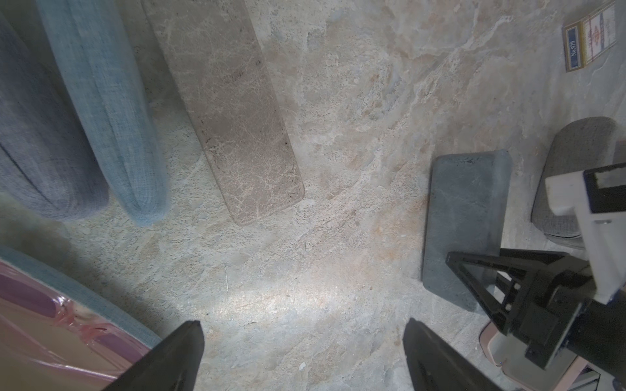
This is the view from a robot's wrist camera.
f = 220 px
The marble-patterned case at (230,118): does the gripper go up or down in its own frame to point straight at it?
It's up in the gripper's frame.
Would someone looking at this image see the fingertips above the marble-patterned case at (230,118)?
No.
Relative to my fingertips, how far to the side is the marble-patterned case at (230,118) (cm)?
Around 5.6 cm left.
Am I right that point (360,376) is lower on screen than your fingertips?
Yes.
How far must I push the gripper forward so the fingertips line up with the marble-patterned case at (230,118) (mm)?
That'd be 109 mm.
